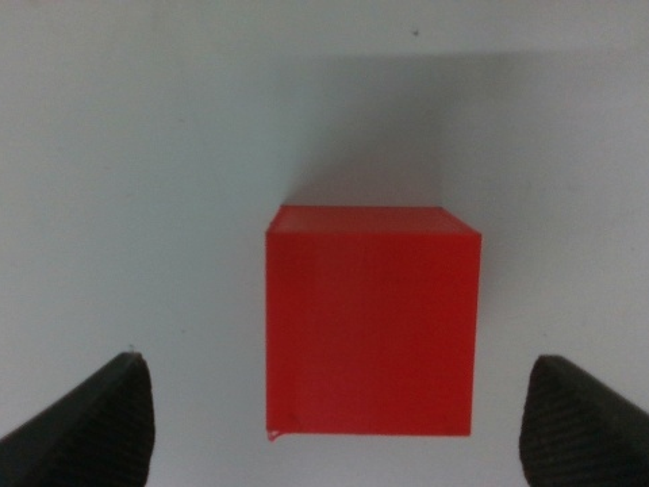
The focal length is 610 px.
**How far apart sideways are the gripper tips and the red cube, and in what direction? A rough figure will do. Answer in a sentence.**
Centering the tool tip on the red cube calls for a sideways translation of 9 millimeters to the right.

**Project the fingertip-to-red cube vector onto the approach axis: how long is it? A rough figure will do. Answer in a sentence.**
Only counting the approach direction, the red cube is forward of the fingertip plane by 30 millimeters.

